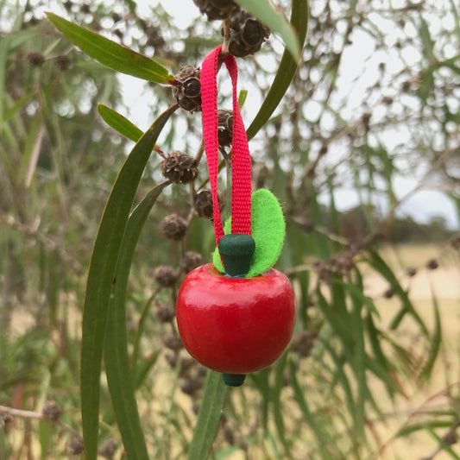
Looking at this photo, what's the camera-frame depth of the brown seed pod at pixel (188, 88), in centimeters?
About 20.8cm.
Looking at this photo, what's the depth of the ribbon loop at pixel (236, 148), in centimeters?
About 21.4cm.
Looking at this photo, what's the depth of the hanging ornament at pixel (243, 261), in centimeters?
About 21.6cm.
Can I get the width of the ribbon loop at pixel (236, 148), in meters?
About 0.013m.
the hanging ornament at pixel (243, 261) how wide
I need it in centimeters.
About 3.0cm.
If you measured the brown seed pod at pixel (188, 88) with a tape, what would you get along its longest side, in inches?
About 0.6in.
